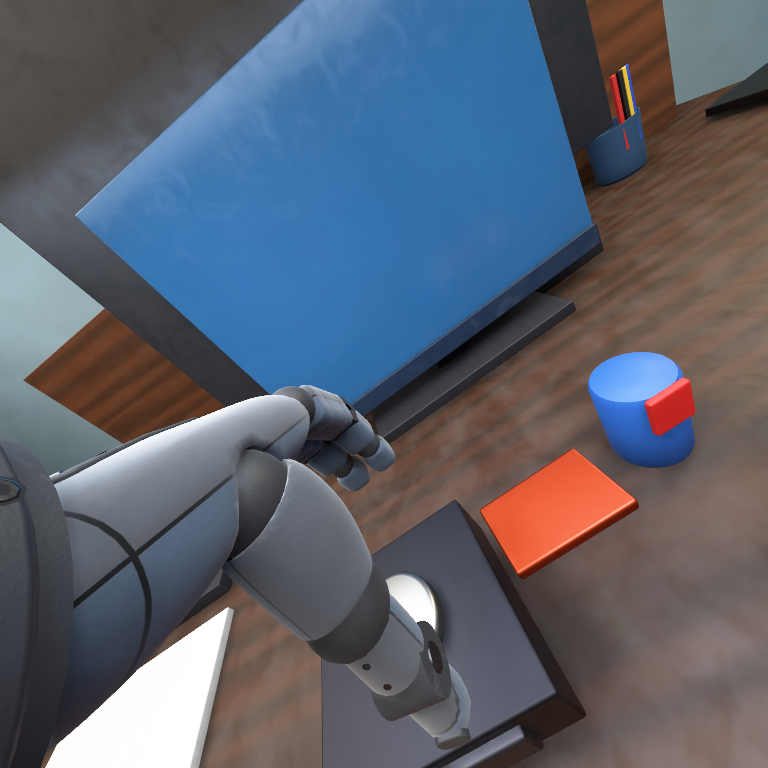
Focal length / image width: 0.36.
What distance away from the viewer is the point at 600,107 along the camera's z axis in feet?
1.207

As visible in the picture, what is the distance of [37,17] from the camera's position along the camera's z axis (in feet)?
0.850

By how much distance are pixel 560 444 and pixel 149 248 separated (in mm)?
484

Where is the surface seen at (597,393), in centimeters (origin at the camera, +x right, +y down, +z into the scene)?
(16.2, 0.7, 23.4)

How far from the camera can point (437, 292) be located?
421mm

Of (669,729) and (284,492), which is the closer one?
(284,492)

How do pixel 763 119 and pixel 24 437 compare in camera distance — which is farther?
pixel 24 437

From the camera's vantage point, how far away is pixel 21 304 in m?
1.138

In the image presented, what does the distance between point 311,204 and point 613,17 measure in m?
0.808

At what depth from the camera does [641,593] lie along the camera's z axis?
20.2cm

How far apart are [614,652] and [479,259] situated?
15.79 inches

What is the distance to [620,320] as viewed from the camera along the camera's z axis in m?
0.378

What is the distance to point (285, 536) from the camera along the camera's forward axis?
0.209 ft

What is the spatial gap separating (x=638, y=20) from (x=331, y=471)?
106.9cm

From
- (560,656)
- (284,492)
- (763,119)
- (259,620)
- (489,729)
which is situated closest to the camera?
(284,492)

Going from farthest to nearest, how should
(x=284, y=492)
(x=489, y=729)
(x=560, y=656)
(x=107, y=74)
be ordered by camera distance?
(x=107, y=74)
(x=560, y=656)
(x=489, y=729)
(x=284, y=492)

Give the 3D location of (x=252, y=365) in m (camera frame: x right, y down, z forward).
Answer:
(-0.177, -0.025, 0.414)

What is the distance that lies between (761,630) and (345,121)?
1.649ft

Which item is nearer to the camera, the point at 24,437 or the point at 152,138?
the point at 152,138

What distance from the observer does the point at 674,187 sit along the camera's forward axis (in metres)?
0.515

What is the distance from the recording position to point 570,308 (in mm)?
435

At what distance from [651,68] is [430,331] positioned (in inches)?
32.69

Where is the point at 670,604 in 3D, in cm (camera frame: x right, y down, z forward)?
(17.8, 13.7, 19.1)
